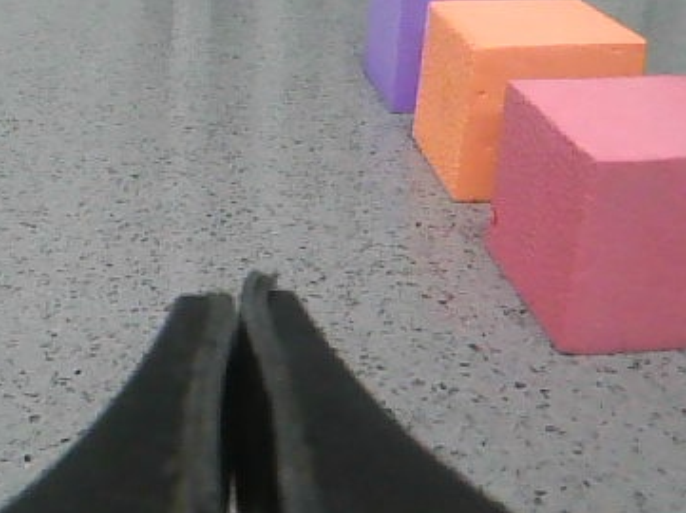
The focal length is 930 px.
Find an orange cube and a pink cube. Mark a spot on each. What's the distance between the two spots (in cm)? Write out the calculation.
Orange cube: pixel (483, 46), depth ~ 32.0 cm
Pink cube: pixel (647, 198), depth ~ 23.8 cm
Offset in the image plane ~ 5.1 cm
Depth offset = 32.0 - 23.8 = 8.2 cm
Distance = sqrt(offset in the image plane**2 + depth offset**2) = sqrt(5.1**2 + 8.2**2) = 9.7 cm
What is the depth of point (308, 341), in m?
0.104
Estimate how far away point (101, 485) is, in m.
0.074
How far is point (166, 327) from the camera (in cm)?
11.0
